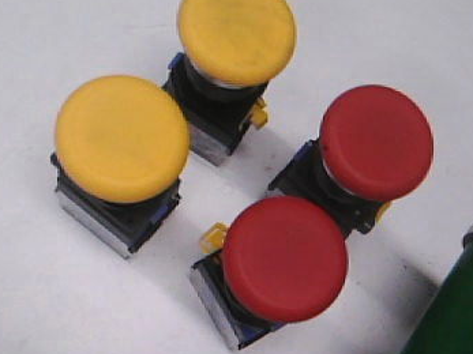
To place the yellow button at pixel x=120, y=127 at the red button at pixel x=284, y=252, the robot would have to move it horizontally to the right in the image.
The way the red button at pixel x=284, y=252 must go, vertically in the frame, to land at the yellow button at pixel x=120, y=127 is up.
